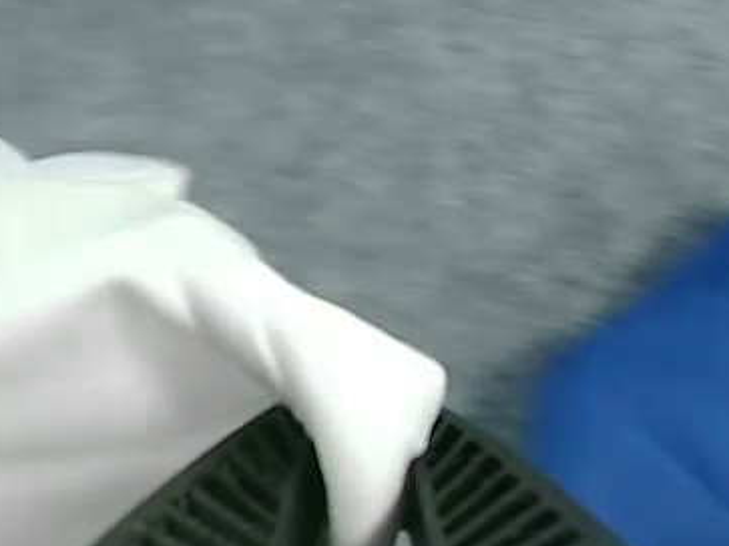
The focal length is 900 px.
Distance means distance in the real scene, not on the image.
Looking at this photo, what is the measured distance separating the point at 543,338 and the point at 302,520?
15.6 centimetres

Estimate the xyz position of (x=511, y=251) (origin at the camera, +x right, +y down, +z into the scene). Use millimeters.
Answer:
(44, -6, 267)

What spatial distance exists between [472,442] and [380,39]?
211mm

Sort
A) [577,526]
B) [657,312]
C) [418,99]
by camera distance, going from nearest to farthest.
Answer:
[577,526] → [657,312] → [418,99]

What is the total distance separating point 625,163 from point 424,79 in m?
0.071

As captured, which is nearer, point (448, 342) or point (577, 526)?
point (577, 526)

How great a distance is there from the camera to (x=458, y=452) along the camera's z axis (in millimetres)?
115

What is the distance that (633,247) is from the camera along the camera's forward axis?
0.888ft

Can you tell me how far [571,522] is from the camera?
0.096 m

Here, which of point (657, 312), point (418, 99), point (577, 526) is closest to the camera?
point (577, 526)

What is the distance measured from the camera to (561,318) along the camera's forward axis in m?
0.258

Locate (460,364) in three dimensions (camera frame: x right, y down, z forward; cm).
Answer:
(2.7, 2.5, 25.0)

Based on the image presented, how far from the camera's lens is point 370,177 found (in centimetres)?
27.5

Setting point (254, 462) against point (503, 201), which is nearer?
point (254, 462)

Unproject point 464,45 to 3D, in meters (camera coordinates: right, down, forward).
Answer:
(0.034, -0.077, 0.303)

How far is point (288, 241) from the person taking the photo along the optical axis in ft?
0.864

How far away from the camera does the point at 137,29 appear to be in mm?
295

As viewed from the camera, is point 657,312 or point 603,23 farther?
point 603,23

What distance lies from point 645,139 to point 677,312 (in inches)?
3.09

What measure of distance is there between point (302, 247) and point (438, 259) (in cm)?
3.9

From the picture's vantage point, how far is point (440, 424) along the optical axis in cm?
12.4

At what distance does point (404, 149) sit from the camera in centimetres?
28.1

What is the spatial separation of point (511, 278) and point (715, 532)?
0.299 ft
